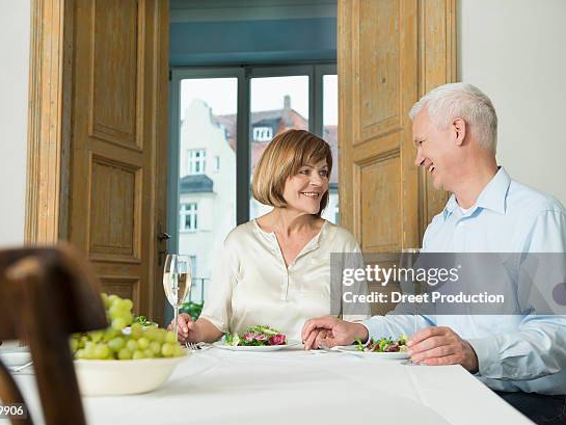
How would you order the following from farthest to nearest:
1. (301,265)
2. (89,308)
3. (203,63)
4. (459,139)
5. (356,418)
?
(203,63) > (301,265) > (459,139) > (356,418) > (89,308)

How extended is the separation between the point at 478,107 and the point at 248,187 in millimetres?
4414

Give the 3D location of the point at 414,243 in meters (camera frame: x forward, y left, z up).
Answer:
(3.07, -0.55, -0.13)

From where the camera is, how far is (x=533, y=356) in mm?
1553

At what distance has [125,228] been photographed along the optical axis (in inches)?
143

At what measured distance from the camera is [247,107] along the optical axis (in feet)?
21.0

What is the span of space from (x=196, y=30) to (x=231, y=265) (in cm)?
403

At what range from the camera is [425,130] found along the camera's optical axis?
81.1 inches

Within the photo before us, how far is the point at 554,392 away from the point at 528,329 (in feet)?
0.66

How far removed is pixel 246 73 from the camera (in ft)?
21.0

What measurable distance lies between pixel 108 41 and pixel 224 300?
1.87 metres

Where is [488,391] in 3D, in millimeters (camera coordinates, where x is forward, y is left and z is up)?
(1045, -294, -255)

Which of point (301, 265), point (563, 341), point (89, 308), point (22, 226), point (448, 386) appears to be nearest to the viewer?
point (89, 308)

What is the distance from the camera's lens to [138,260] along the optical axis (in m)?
3.67

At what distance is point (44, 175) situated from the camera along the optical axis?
3.28 meters

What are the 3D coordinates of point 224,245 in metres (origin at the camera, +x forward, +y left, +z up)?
(2.38, 0.19, -0.11)

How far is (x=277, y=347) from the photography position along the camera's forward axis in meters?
1.62

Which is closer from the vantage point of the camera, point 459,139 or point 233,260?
point 459,139

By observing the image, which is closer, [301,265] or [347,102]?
[301,265]

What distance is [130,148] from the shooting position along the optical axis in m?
3.67

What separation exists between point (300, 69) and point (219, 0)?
97 cm

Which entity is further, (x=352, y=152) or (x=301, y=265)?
(x=352, y=152)

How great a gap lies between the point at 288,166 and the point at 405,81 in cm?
104
